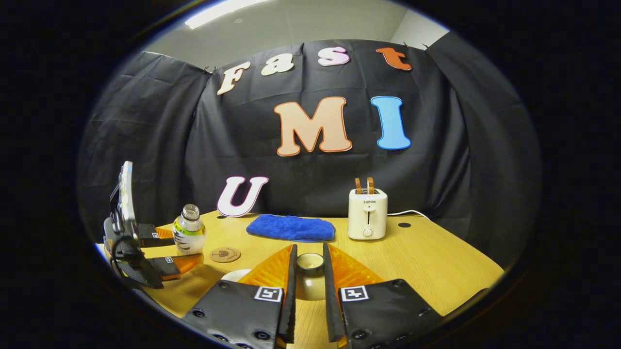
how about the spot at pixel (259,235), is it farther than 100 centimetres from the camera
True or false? false
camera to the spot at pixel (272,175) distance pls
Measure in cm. Depth: 85.2 centimetres.
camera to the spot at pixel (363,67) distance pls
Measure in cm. The spot at pixel (363,67) sits about 64.2 centimetres away.
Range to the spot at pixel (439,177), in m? The spot at pixel (439,177) sits about 0.564 metres away.
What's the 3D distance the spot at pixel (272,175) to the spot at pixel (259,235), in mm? approx 418 millimetres
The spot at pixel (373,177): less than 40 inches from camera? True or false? true
